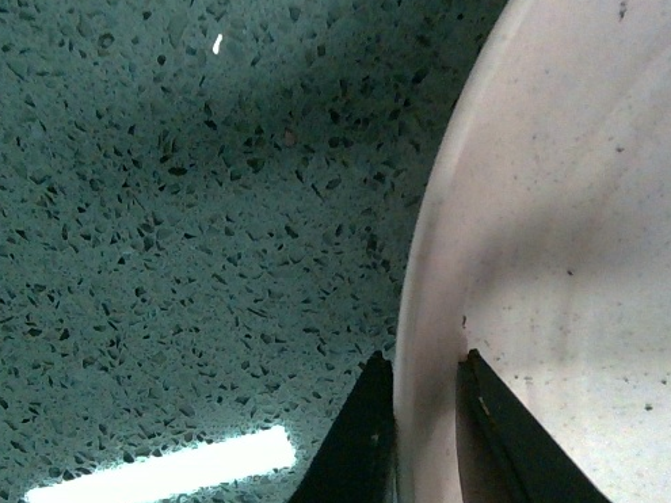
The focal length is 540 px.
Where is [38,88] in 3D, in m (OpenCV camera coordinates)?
(-0.055, -0.030, 0.104)

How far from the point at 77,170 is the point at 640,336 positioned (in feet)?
0.38

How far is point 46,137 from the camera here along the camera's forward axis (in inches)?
4.17

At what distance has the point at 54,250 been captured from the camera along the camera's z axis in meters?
0.11

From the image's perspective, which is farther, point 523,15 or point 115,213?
point 115,213

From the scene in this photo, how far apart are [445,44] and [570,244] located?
0.147 ft

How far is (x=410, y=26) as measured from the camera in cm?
9.8

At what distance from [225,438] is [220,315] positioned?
0.03m

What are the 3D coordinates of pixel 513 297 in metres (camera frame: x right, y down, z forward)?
(0.034, 0.009, 0.102)

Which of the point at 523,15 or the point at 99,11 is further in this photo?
the point at 99,11

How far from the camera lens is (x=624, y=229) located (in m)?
0.10

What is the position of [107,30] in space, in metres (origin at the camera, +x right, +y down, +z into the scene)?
(-0.041, -0.040, 0.101)

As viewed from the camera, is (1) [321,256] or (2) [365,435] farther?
(1) [321,256]

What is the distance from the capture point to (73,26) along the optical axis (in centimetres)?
10.1

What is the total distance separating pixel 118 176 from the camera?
0.350 ft

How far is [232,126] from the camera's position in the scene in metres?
0.10

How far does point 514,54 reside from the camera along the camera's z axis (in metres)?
0.08

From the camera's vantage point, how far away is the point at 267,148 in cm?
10.4

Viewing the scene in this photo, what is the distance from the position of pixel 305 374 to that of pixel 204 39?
0.221 feet

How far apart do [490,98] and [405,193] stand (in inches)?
1.10

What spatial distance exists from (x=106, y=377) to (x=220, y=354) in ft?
0.08
